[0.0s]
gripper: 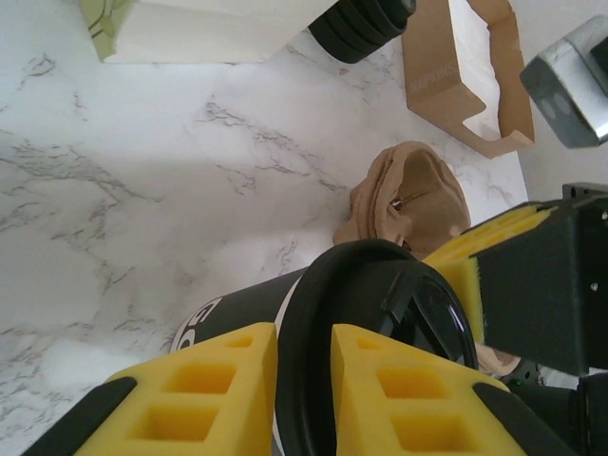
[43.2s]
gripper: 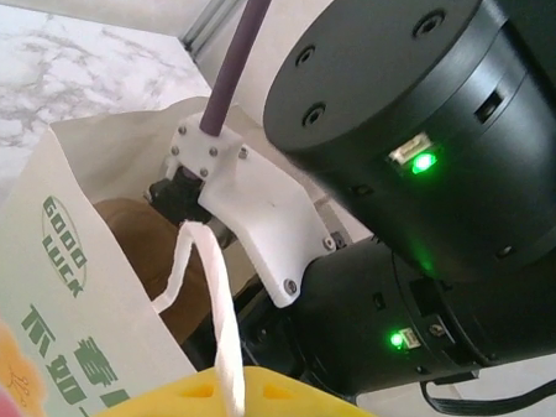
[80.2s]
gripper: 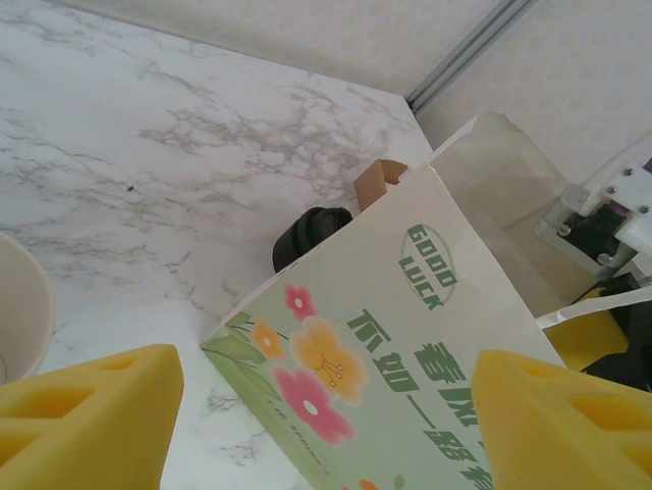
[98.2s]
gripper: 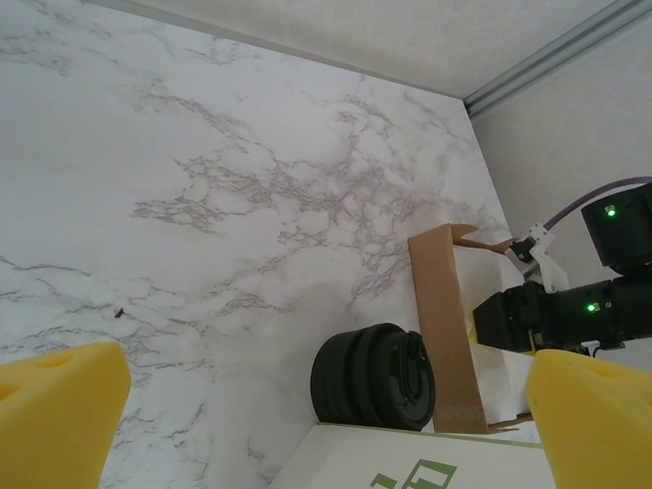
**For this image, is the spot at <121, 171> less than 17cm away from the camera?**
no

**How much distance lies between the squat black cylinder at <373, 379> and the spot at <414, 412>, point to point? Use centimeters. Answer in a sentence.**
I get 4.2cm.

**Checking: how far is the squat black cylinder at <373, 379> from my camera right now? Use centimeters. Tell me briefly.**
28.0cm from the camera.

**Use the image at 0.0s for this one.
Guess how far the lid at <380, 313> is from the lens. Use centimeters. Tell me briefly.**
Roughly 10.3cm from the viewpoint.

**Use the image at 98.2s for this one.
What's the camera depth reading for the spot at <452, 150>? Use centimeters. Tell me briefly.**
58.9cm from the camera.

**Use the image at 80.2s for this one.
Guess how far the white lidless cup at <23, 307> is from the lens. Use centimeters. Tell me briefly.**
17.7cm or so.

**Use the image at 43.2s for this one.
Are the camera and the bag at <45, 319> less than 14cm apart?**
no

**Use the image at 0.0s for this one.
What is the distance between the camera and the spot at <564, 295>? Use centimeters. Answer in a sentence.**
That's 12.8cm.

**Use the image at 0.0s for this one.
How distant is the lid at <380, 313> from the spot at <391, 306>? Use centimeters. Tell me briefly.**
0.4cm

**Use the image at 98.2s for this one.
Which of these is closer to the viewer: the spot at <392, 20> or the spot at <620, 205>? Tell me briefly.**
Closer: the spot at <620, 205>

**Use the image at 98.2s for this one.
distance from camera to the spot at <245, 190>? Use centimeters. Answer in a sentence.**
It's 33.5cm away.

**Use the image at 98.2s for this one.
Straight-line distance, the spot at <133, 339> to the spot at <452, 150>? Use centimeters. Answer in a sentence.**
I get 50.1cm.

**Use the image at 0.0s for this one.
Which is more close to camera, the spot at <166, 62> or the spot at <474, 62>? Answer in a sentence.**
That would be the spot at <166, 62>.

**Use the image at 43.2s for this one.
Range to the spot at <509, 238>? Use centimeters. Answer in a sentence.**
That's 11.2cm.

